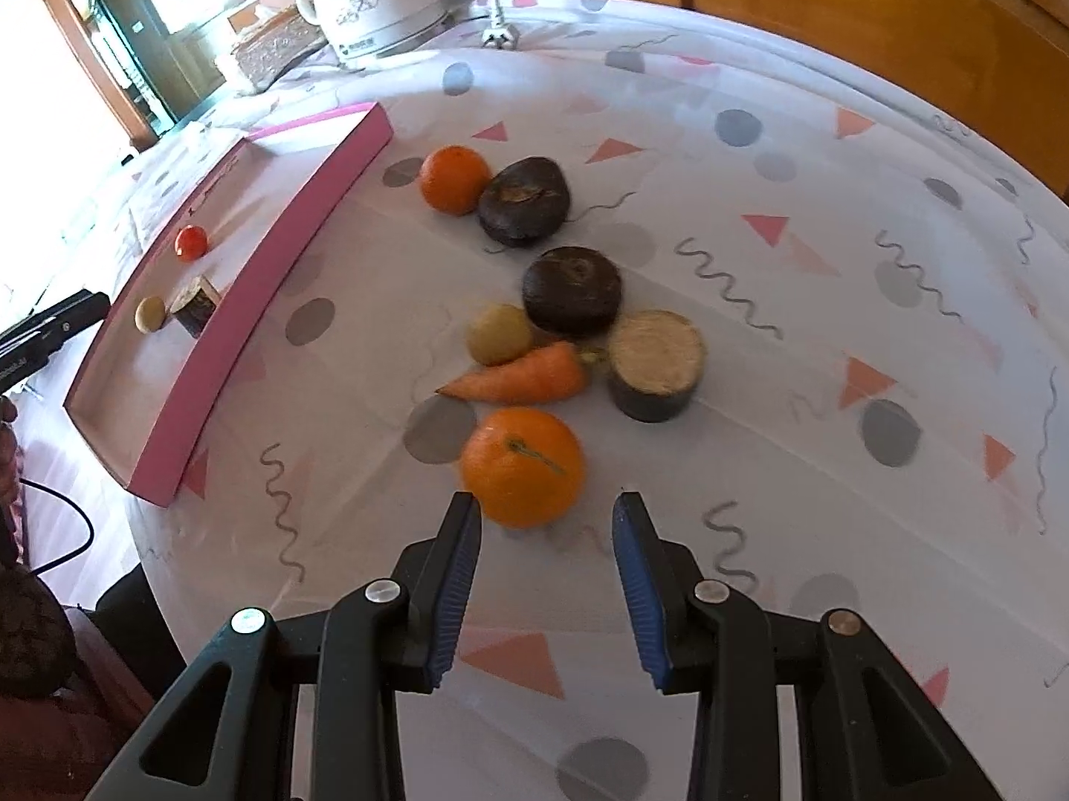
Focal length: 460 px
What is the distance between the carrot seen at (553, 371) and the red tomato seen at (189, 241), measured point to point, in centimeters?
roughly 31.3 centimeters

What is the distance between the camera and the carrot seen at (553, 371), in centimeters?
roughly 16.8 centimeters

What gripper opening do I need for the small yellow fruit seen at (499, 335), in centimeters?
roughly 2.7 centimeters

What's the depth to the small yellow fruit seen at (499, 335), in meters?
roughly 0.177 meters

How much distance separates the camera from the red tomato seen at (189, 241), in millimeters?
roughly 264 millimeters

